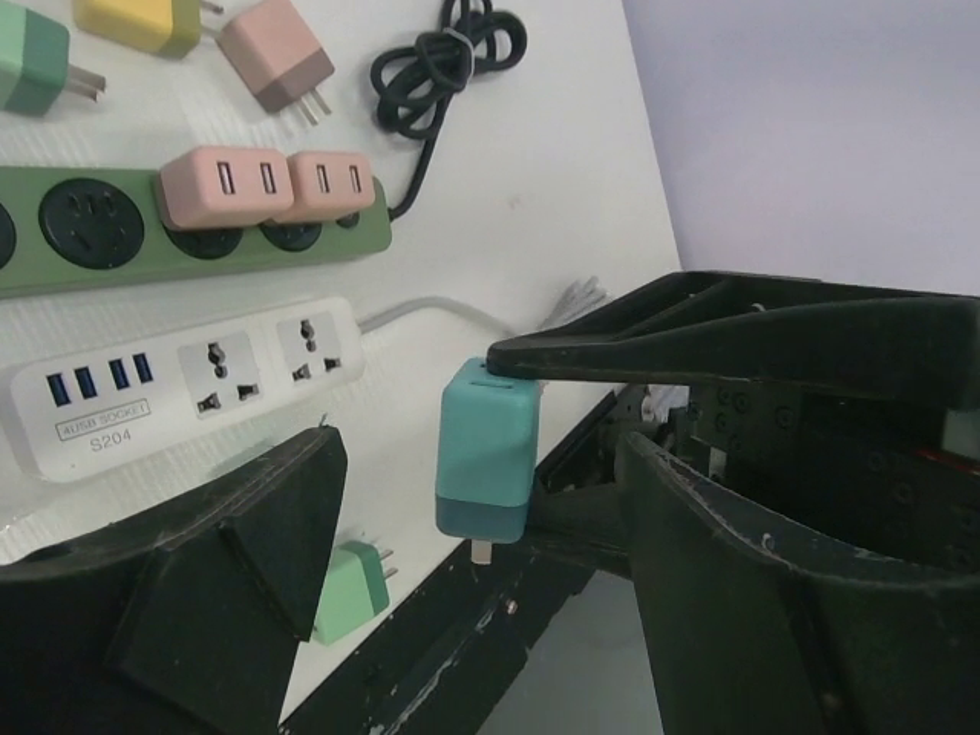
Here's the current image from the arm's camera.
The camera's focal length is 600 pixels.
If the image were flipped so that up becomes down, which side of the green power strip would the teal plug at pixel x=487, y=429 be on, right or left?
Right
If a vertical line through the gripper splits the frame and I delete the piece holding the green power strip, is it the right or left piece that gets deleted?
Left
